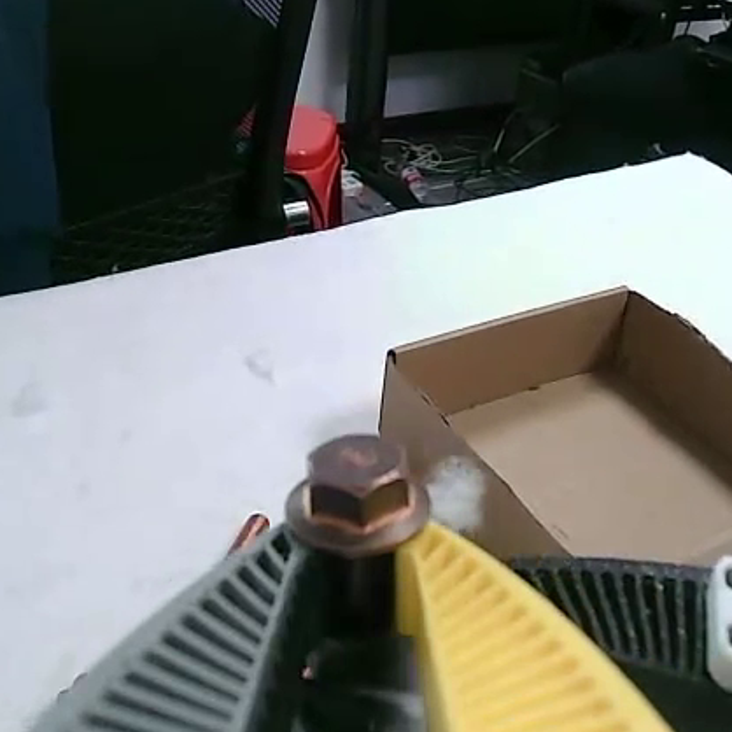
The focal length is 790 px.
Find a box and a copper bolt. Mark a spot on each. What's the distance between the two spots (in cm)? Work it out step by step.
Box: at (619, 440), depth ≈ 36.8 cm
Copper bolt: at (358, 505), depth ≈ 10.8 cm
Offset in the image plane ≈ 11.0 cm
Depth offset = 36.8 − 10.8 = 26.0 cm
Distance = √(offset in the image plane² + depth offset²) = √(11.0² + 26.0²) = 28.2 cm
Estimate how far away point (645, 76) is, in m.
1.506
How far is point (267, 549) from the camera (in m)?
0.109
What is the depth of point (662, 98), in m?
1.485
